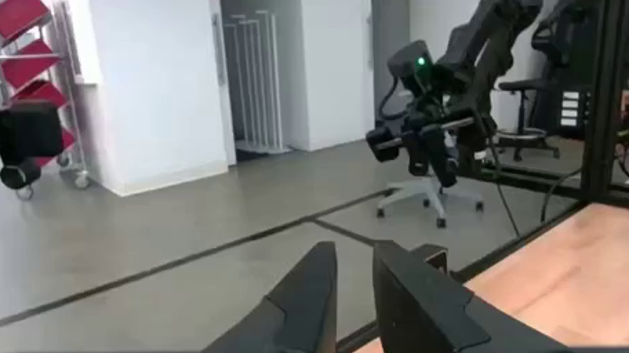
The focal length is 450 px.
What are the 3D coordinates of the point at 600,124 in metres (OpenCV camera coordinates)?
(0.457, -0.082, 0.707)

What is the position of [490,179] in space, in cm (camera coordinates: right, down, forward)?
(34.7, 0.7, 88.0)

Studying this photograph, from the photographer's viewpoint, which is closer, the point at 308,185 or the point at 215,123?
the point at 308,185

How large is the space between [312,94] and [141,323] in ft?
8.878

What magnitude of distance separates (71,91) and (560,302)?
3.987 m

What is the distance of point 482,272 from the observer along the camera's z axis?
1.705 ft

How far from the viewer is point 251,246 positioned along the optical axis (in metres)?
2.409

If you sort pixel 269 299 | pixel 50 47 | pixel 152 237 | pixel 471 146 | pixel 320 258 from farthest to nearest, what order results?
1. pixel 50 47
2. pixel 152 237
3. pixel 471 146
4. pixel 320 258
5. pixel 269 299

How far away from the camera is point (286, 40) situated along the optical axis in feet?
13.275

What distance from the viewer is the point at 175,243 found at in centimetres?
250.3

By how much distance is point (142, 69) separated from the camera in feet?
11.229

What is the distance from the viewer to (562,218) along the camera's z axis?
660 mm

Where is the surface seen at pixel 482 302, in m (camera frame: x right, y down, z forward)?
(0.028, 0.021, 0.074)

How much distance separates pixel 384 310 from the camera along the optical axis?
0.096m

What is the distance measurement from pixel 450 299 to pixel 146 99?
3.679m

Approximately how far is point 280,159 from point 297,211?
148.8cm

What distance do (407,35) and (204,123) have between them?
2100mm

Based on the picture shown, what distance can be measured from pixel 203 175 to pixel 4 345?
2.237 metres

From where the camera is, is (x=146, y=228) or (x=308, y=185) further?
(x=308, y=185)

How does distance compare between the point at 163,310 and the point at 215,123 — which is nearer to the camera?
the point at 163,310

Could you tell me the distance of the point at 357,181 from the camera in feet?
11.036

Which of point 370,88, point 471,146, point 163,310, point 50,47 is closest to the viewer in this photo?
point 471,146

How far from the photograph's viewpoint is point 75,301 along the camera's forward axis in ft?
6.459
